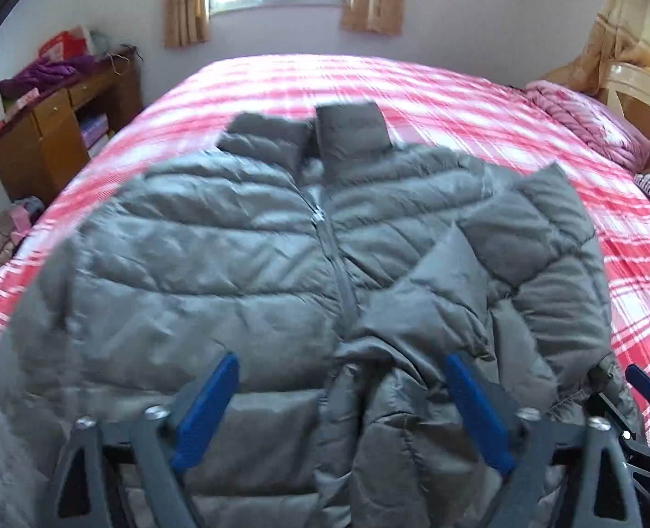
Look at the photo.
Question: Depth of the red checked bed cover at (476, 109) from the viewer?
Answer: About 0.569 m

Question: Depth-wise, the grey padded jacket at (226, 252) or pixel (385, 412): which comes first?
Answer: Pixel (385, 412)

Question: the depth at the zipper at (333, 252)?
Answer: About 0.204 m

Question: pixel (505, 347) vs pixel (393, 78), which is further away
Answer: Pixel (393, 78)

Question: Camera-to-pixel (507, 277) range?
Answer: About 0.165 m

Question: distance from camera to pixel (452, 322)?
Answer: About 0.129 m

